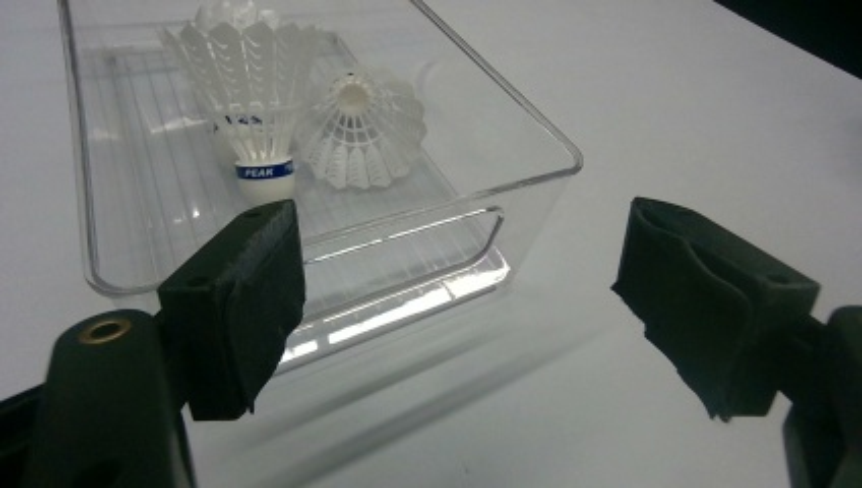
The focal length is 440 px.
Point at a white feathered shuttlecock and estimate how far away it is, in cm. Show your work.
Location: (360, 133)
Endpoints: (317, 100), (410, 162)
Size in pixels = sqrt((410 - 317)^2 + (162 - 100)^2) = 112 px
Real size ≈ 6.3 cm
Distance from the camera = focal length * real size / size in pixels = 440 * 6.3 / 112 = 24.8 cm
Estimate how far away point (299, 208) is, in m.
0.224
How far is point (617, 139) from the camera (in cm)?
32.3
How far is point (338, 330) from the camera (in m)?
0.186
